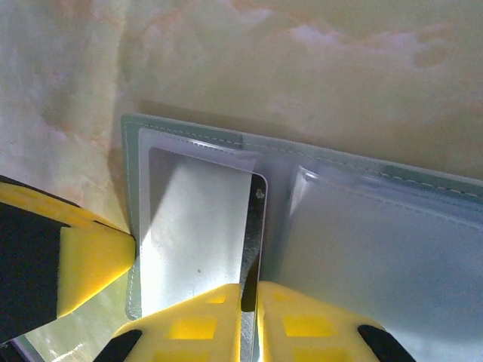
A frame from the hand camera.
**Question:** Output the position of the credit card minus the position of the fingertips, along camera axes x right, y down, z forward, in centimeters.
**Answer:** 0.2, -2.1, 0.5

